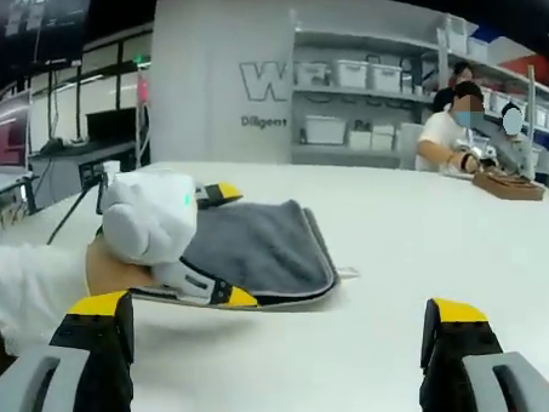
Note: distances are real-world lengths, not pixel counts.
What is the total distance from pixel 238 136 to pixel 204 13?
1592mm

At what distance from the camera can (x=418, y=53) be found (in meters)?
2.138

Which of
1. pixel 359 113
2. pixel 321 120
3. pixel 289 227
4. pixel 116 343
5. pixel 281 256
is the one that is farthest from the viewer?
pixel 359 113

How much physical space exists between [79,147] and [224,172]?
2.056m

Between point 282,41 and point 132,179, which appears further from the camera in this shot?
point 282,41

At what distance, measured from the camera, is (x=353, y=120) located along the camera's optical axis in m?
2.707

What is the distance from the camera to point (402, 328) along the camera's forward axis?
26.9 centimetres

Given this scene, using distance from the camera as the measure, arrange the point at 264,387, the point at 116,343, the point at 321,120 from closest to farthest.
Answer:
the point at 116,343
the point at 264,387
the point at 321,120

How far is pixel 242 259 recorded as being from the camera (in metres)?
0.423

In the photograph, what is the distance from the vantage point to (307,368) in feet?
0.748

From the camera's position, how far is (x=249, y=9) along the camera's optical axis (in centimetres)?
233.4

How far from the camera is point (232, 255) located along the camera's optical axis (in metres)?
0.439

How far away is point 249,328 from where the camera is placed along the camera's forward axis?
285 millimetres

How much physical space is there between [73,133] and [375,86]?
4685 mm

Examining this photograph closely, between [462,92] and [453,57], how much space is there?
1311 millimetres

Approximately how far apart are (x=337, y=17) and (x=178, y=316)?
10.458 ft

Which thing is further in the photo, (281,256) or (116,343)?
(281,256)

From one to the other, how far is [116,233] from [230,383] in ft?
0.584

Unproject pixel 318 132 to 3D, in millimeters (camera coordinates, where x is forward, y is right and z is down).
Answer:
(2443, 435, -722)

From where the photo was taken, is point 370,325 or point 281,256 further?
point 281,256

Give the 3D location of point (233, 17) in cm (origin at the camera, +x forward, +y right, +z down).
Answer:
(237.2, -48.2, -218.7)

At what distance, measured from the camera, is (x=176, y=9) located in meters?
2.223

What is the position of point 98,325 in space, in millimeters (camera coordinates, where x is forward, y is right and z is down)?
(71, -64, 46)
